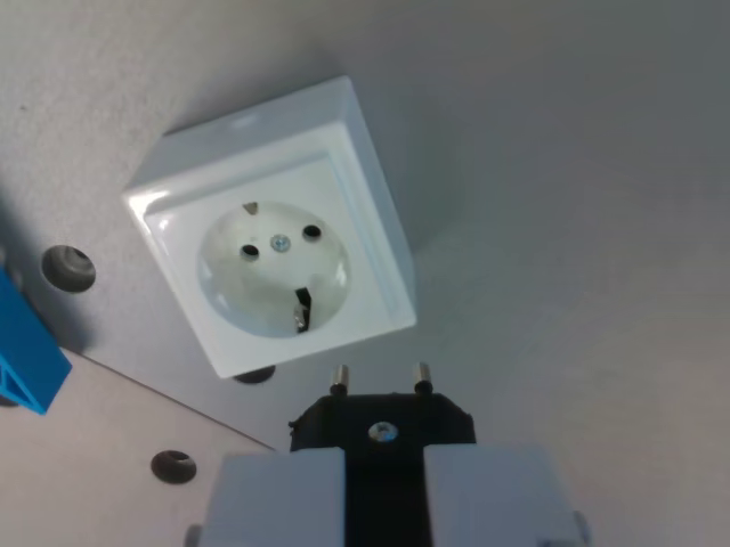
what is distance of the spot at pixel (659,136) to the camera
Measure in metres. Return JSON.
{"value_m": 0.217}
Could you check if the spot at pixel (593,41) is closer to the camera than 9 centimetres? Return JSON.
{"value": false}
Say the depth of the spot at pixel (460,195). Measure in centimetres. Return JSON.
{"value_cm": 22.6}
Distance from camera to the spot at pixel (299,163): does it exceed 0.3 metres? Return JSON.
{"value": false}
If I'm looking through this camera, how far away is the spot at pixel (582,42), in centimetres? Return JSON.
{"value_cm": 20.5}
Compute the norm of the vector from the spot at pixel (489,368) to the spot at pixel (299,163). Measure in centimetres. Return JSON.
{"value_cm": 12.1}
